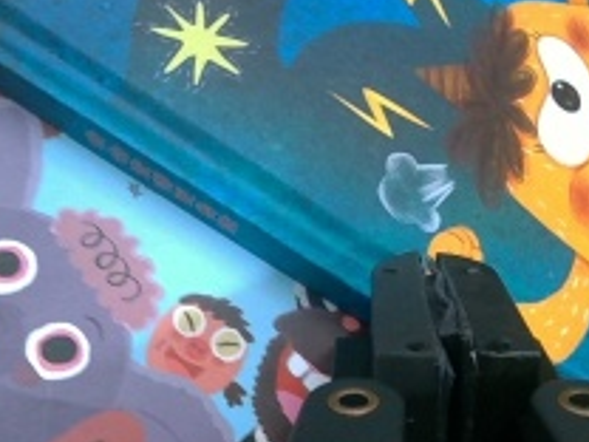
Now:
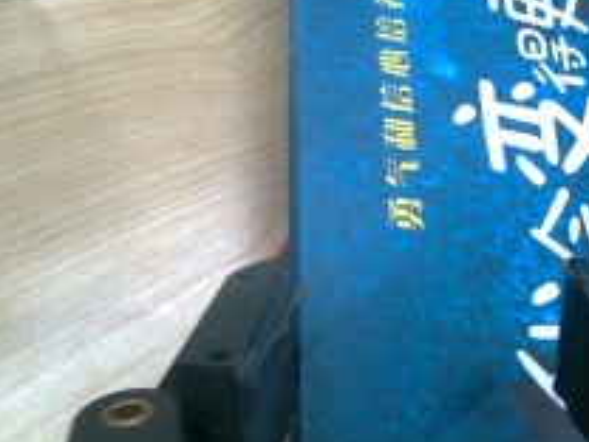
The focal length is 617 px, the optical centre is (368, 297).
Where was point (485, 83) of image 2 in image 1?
out of view
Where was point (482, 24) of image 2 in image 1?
out of view
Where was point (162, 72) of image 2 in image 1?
out of view
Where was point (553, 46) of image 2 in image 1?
out of view
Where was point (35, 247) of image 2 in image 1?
out of view
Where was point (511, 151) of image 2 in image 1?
out of view
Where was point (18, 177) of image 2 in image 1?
out of view
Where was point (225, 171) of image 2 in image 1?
out of view
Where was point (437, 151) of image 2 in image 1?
out of view
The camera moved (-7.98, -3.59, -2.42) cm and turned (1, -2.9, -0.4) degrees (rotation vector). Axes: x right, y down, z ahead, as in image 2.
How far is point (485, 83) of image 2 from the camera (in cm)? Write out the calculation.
Match in image 1: out of view, so can't triangulate
Depth by eye ~ 15.6 cm
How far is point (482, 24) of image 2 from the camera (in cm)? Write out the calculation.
Match in image 1: out of view, so can't triangulate
Depth by eye ~ 16.4 cm
